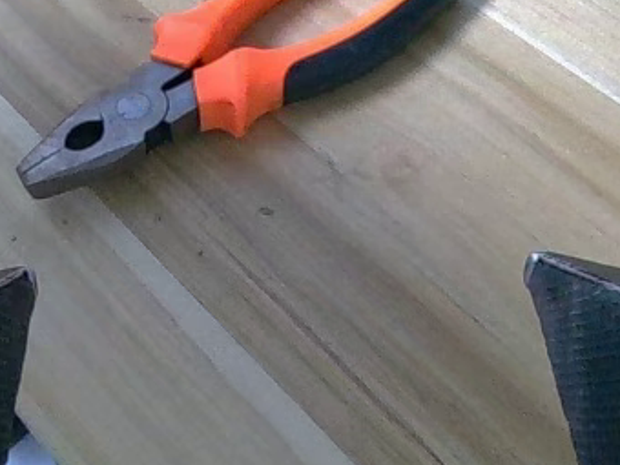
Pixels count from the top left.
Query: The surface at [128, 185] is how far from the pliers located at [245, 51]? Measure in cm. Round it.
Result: 5 centimeters.
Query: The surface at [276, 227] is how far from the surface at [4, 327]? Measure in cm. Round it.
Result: 12 centimeters.
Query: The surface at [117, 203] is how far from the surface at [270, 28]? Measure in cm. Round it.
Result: 8 centimeters.
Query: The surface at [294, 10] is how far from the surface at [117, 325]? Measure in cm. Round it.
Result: 13 centimeters.
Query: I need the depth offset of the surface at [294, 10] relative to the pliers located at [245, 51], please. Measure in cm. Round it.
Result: 3 centimeters.
